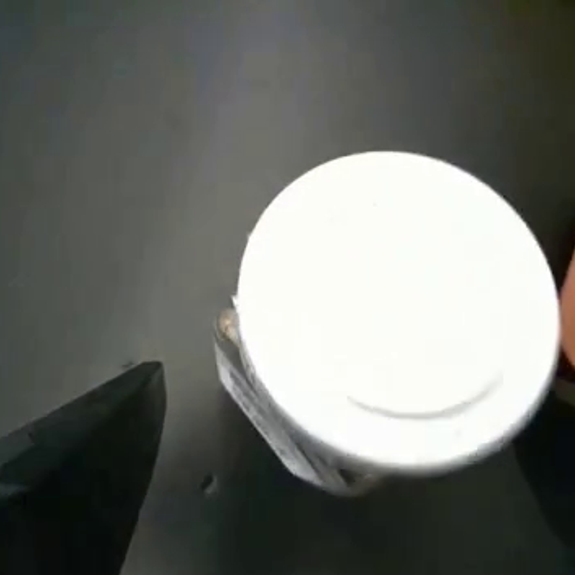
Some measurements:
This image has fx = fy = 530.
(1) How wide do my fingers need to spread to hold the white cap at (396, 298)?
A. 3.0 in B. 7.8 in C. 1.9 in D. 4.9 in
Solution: C.
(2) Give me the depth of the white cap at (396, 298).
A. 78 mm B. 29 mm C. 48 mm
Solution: A.
